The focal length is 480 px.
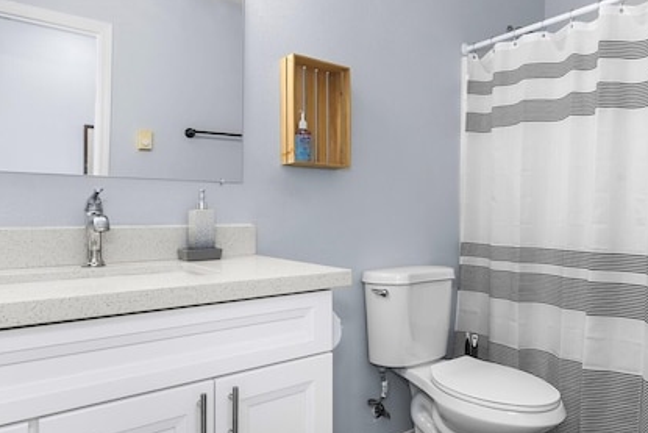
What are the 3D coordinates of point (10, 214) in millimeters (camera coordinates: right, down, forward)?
(-791, -3, 1301)

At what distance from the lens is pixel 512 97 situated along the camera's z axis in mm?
2083

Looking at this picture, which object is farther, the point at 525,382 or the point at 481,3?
the point at 481,3

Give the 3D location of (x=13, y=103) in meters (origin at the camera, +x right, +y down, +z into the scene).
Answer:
(-0.79, -0.29, 1.32)

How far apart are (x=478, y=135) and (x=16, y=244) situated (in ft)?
6.11

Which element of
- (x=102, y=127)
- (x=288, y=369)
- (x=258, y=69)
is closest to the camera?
(x=288, y=369)

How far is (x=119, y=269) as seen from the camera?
1.33 m

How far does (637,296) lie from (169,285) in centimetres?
161

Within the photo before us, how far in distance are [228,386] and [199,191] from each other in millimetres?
713

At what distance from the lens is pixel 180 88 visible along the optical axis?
156cm

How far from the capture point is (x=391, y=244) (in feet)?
6.70

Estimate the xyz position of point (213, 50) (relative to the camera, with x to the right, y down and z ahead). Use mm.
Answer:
(-352, -537, 1603)

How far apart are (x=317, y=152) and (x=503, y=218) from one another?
93 centimetres

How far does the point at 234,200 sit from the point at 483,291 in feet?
4.18

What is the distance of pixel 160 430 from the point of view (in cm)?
96

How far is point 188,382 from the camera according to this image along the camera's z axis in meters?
0.99

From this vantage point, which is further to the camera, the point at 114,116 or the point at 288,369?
the point at 114,116

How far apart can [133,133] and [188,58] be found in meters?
0.30

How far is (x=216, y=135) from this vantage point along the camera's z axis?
1.61 meters

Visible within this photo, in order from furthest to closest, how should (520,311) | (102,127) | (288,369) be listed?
(520,311) > (102,127) > (288,369)

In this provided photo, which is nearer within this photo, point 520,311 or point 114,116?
point 114,116

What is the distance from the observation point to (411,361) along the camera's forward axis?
1.89 metres

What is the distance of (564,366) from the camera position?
6.01 ft
